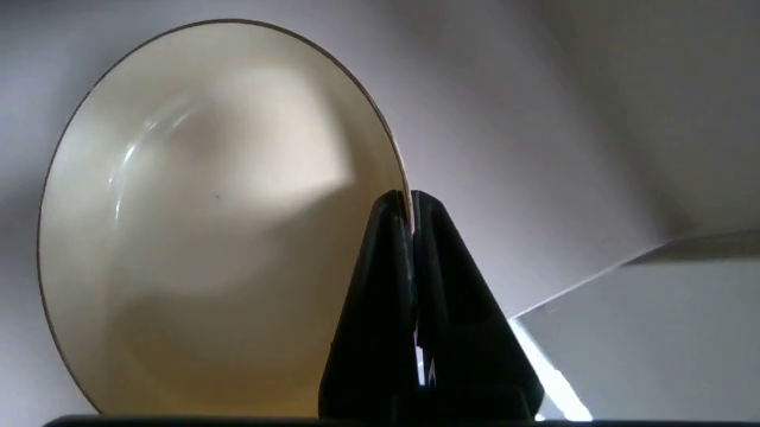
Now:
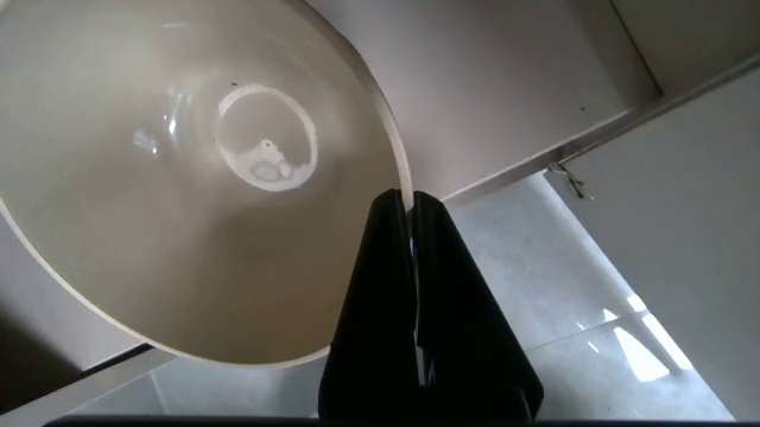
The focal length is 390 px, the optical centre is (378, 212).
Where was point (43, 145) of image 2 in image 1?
out of view
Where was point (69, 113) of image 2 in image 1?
out of view
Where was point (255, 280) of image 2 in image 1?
out of view
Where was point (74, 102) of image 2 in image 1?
out of view
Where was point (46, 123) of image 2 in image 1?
out of view
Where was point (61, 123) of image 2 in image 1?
out of view
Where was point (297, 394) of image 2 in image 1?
out of view
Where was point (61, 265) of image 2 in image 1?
out of view
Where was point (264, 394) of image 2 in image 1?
out of view
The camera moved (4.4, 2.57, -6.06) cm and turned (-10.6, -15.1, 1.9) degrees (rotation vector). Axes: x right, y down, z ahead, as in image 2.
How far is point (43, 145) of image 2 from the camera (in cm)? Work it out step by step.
In image 1: out of view, so can't triangulate
Depth by eye: about 14.9 cm
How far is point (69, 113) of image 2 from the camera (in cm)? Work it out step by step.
In image 1: out of view, so can't triangulate
Depth by eye: about 15.3 cm
